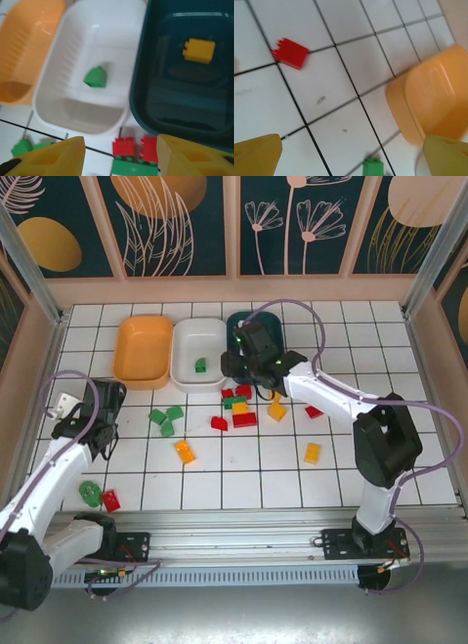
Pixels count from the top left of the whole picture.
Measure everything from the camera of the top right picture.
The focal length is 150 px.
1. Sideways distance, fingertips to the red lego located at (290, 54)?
86 mm to the left
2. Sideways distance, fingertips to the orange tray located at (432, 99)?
193 mm to the right
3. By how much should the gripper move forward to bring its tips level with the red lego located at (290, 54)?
about 134 mm
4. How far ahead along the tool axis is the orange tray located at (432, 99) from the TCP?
about 229 mm
